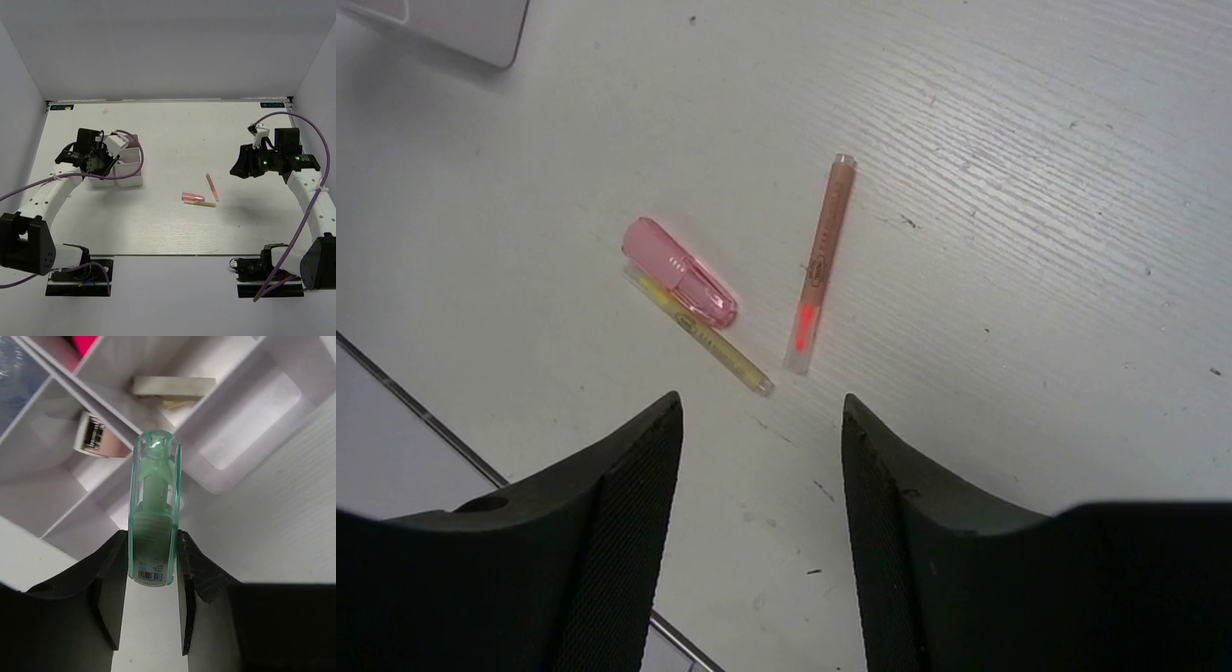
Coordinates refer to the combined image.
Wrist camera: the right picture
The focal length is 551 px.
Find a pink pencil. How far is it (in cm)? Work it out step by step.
Location: (815, 267)
Endpoints: (794, 371), (846, 156)
Size in pixels = sqrt((846 - 794)**2 + (371 - 156)**2) = 221 px
Actual size ~ 11.9 cm
Distance from the camera = focal length * actual size / size in pixels = 551 * 11.9 / 221 = 29.7 cm
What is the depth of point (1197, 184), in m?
0.234
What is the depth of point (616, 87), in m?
0.342
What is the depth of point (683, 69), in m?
0.323
